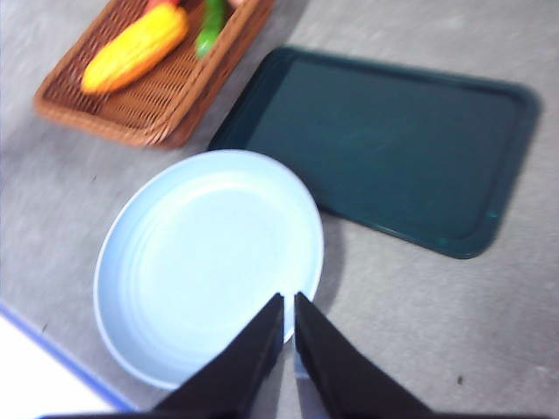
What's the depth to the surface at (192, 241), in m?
0.363
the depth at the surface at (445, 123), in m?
0.334
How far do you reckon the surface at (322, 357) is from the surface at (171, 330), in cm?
27.5
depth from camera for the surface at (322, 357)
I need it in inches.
3.2
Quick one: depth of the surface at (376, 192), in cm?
32.5
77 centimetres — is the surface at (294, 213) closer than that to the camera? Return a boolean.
True
